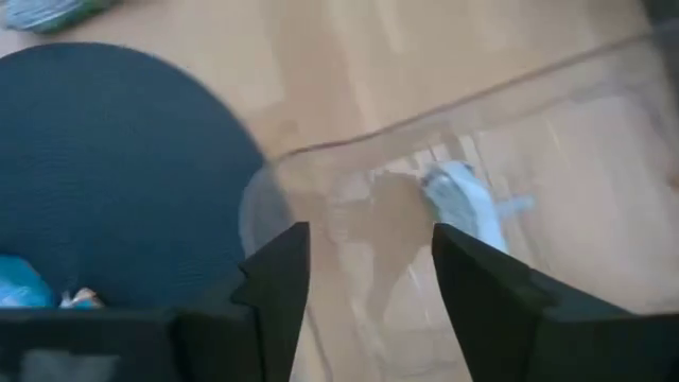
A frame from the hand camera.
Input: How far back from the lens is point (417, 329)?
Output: Around 23.2 cm
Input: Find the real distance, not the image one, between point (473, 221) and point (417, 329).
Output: Around 8.5 cm
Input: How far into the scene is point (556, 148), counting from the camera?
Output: Around 22.2 cm
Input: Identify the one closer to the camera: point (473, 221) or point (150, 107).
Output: Point (473, 221)
